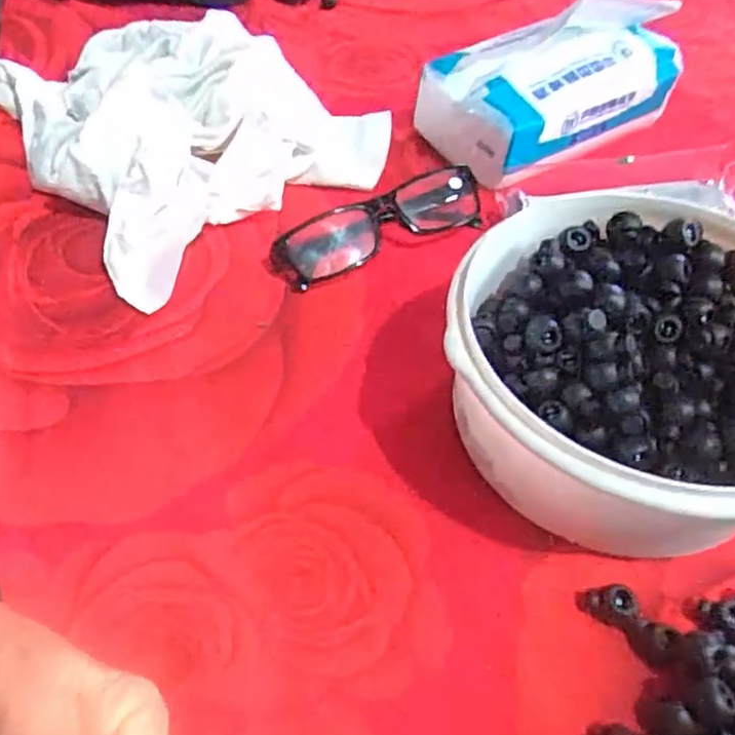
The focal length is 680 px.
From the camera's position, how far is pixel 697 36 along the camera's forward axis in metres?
0.597

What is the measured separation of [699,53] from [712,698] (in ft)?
1.704

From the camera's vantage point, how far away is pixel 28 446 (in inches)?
12.38

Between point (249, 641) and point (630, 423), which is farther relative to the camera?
point (630, 423)

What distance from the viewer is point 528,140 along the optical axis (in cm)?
43.2

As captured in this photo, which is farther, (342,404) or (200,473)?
(342,404)

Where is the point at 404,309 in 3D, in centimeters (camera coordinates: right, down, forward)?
(2.1, -3.3, 38.9)

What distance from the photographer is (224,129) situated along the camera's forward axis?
0.416 m

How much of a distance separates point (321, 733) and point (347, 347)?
188 millimetres

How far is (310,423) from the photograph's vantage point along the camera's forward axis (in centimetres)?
33.7

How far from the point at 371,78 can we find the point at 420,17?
138 millimetres

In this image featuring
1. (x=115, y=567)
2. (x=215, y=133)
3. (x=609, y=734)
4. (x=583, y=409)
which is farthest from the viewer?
(x=215, y=133)

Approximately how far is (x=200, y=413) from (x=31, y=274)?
0.458ft

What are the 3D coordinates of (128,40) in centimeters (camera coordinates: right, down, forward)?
(-18.1, -24.7, 50.4)

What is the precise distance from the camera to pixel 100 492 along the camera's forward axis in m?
0.300

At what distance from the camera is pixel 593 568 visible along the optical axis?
0.295 meters

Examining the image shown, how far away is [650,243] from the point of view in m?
0.331

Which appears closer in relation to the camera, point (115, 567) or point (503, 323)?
point (115, 567)

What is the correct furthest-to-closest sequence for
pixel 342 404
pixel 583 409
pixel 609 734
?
pixel 342 404, pixel 583 409, pixel 609 734

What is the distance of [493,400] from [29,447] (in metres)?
0.216

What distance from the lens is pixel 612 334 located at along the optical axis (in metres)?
0.301

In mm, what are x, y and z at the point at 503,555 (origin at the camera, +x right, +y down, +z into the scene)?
(58, 81, 297)

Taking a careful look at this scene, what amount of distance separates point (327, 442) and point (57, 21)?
480mm
